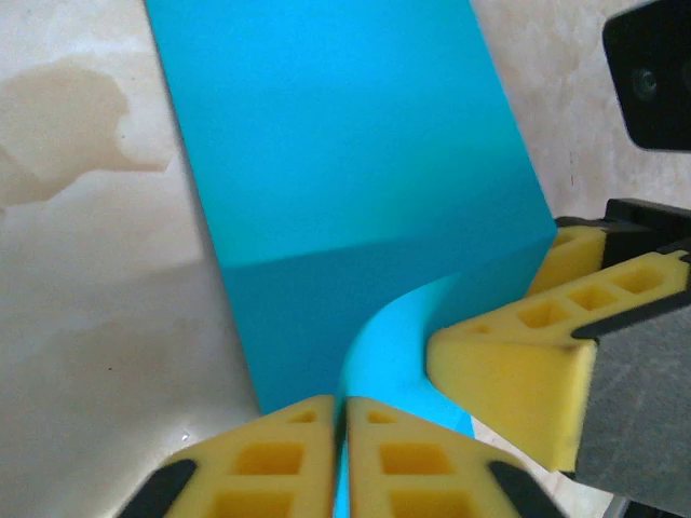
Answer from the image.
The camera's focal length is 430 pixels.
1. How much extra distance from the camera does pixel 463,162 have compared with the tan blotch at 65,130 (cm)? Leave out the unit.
3.3
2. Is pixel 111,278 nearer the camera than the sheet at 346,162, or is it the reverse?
pixel 111,278
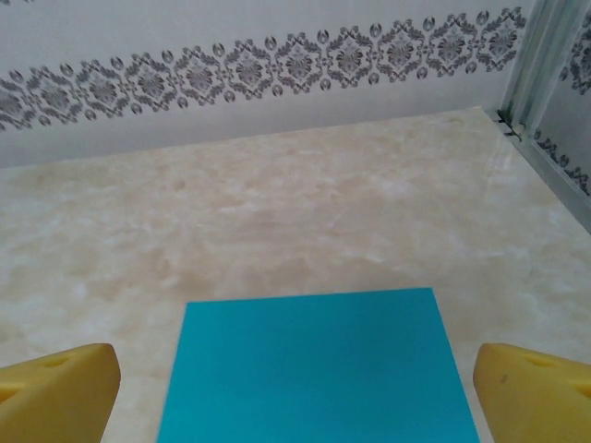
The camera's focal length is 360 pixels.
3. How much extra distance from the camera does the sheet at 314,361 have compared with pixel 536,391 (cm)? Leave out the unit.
18.0
